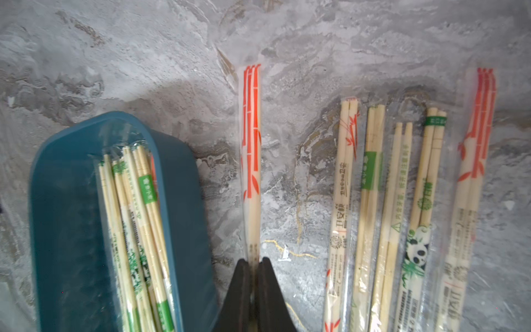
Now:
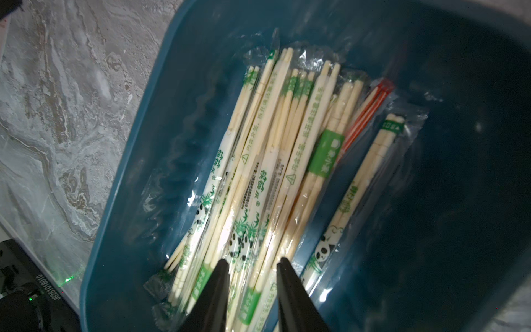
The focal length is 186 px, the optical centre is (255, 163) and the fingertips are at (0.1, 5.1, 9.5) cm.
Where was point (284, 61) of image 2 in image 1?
[105, 162]
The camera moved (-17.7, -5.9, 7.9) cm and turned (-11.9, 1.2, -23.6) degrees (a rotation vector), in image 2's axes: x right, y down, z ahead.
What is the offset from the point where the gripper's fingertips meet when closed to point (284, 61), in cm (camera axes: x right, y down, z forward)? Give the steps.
Same point in image 1: (105, 162)
Lens distortion: small
Without the rotation = (105, 162) rotated by (11.9, -1.2, 23.6) degrees = (112, 57)
Shift in x = 112 − 284 = -172 px
Pixels from centre = 112 − 255 = -143 px
Depth = (focal length × move right − pixels from centre × move ahead) / shift = (186 × (-17.7) − (-143) × 7.9) / (-172) = (-3292.2 − (-1129.7)) / (-172) = -2162.5 / (-172) = 12.6 cm
Right of the camera ≈ 2.0 cm
Down from the camera ≈ -6.5 cm
From the fingertips = (right, down, depth) − fingertips = (2.0, -6.5, 12.6) − (0.1, 5.1, 9.5) = (1.9, -11.6, 3.1) cm
If I closed now, would that point be between the fingertips? no
